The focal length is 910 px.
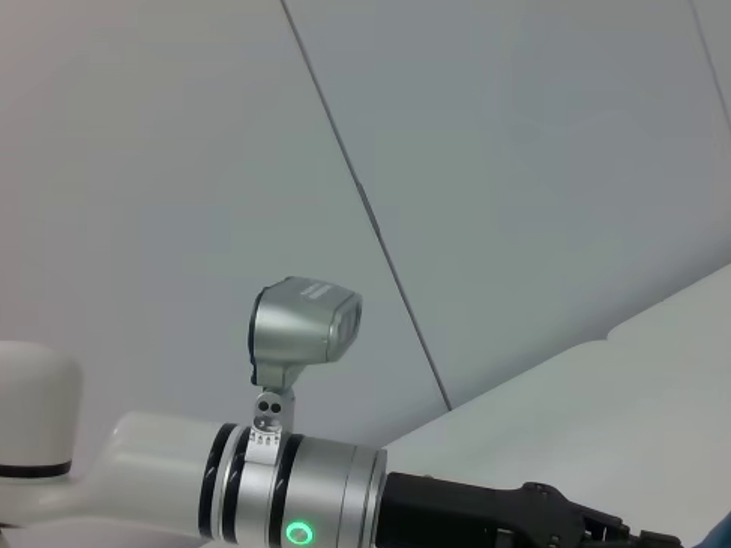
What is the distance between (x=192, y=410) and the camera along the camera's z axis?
78.2 centimetres

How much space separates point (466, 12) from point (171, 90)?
0.267m

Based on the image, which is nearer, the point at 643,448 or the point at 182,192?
the point at 643,448

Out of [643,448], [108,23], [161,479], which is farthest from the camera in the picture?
[108,23]

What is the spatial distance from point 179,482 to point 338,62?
459mm

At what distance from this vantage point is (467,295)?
2.763 feet

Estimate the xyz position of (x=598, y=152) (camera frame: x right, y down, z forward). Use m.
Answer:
(0.221, -0.116, 0.863)

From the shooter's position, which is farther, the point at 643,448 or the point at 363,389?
the point at 363,389

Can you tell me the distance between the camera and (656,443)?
62.2 cm

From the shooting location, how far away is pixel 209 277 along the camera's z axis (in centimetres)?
77.1

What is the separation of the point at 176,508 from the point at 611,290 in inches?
22.75

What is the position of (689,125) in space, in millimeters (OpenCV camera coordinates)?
(316, -145, 888)

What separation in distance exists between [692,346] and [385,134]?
0.316m

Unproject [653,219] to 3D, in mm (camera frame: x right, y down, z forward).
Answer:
(283, -53, 890)

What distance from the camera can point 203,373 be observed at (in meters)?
0.780

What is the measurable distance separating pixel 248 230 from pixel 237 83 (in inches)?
4.80

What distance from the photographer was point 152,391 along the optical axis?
30.32 inches

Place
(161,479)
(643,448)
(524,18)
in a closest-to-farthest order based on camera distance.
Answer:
(161,479), (643,448), (524,18)

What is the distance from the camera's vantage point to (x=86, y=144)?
72.8 centimetres

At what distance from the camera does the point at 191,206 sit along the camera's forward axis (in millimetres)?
758

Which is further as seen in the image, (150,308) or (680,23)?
(680,23)

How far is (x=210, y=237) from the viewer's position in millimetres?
766

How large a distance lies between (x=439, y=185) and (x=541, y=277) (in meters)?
0.137
